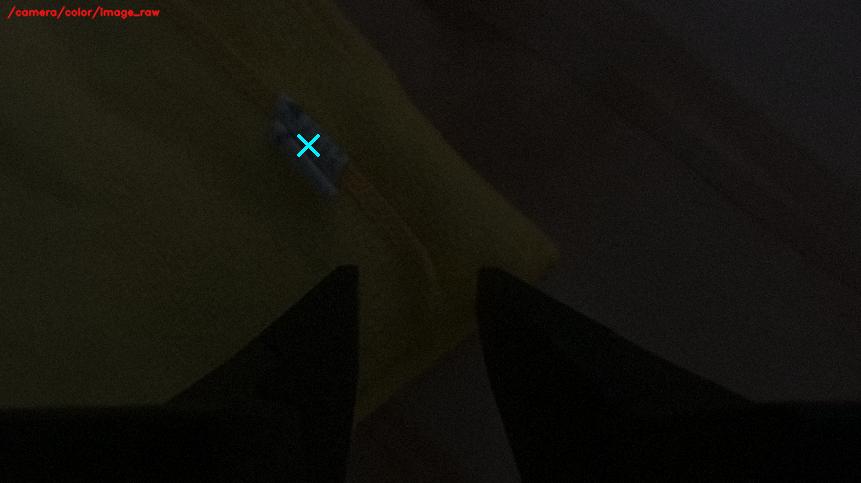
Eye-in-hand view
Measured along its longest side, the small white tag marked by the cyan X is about 2.2cm.
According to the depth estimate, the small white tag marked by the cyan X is 11.6cm from the camera.
